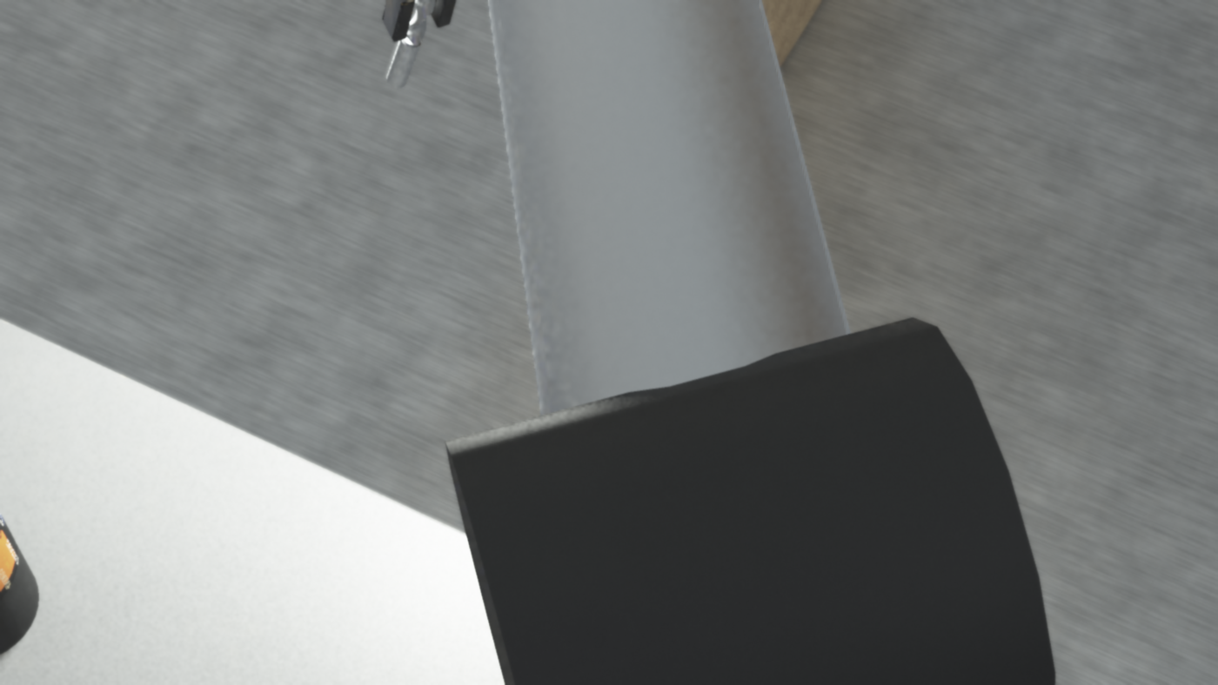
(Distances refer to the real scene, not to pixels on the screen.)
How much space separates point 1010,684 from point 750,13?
19.3 cm

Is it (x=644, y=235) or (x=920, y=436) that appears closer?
(x=920, y=436)

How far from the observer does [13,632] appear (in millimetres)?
1199

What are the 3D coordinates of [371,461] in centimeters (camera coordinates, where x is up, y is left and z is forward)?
(-10.6, 21.2, 230.3)

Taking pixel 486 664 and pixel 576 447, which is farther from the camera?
pixel 486 664

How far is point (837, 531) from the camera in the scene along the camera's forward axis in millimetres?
436

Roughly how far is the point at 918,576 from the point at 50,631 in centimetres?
84.0

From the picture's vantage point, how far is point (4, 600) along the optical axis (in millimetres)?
1177

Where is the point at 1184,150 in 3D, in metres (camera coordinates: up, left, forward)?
(0.180, -0.541, 2.431)

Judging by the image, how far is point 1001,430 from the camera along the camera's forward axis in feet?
7.490

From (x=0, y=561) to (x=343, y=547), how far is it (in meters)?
0.160

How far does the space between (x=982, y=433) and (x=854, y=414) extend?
22 mm

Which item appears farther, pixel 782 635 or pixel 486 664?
pixel 486 664

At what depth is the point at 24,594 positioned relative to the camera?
1196 millimetres

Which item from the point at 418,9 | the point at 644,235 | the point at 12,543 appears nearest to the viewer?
the point at 644,235

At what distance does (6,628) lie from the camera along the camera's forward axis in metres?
1.192

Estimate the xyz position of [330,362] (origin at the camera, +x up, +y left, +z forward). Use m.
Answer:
(-0.019, 0.254, 2.361)

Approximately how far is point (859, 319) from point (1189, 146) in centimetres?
36.7

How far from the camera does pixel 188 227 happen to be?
2.450 m

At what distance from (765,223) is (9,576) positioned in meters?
0.741

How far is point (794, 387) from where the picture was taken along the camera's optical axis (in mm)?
455

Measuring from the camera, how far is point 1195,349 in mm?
2316

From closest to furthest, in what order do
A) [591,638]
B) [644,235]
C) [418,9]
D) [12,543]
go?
[591,638] → [644,235] → [418,9] → [12,543]
